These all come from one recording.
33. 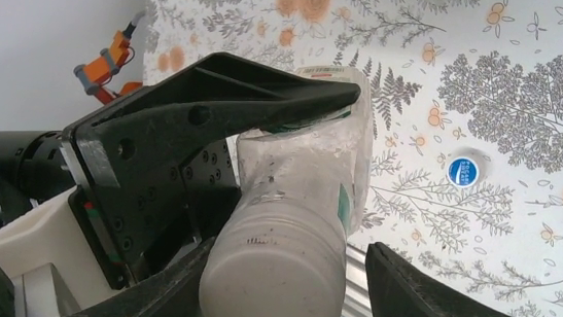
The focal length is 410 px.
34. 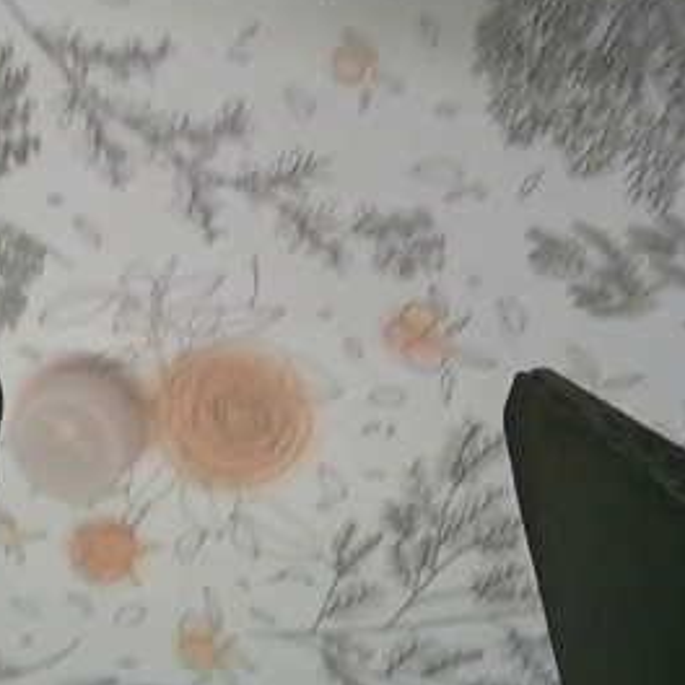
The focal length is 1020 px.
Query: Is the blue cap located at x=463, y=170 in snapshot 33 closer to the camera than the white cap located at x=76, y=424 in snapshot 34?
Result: No
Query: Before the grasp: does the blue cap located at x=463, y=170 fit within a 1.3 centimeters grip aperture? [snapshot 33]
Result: No
